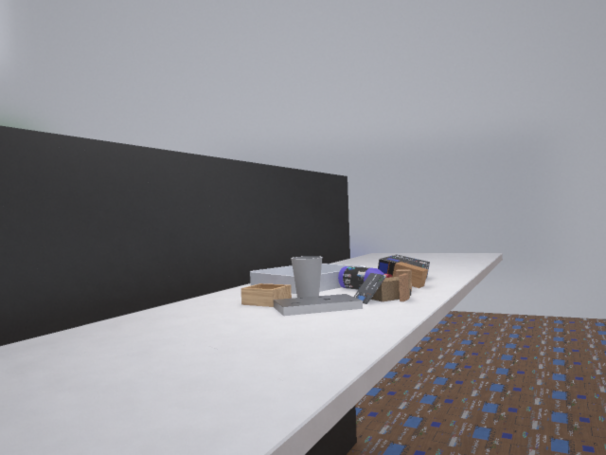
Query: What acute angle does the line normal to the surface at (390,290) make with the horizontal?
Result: 0 degrees
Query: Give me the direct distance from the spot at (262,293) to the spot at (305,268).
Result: 5in
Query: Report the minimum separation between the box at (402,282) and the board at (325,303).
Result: 4in
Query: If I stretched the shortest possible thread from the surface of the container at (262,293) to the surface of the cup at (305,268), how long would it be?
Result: 1in
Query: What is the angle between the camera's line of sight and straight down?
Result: 89 degrees
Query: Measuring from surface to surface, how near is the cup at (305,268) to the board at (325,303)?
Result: 2in
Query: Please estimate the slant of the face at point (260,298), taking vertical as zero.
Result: 0 degrees
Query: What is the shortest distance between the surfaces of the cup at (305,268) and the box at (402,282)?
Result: 7in
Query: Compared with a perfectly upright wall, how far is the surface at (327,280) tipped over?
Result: 0 degrees
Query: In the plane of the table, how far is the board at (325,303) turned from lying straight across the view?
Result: 15 degrees
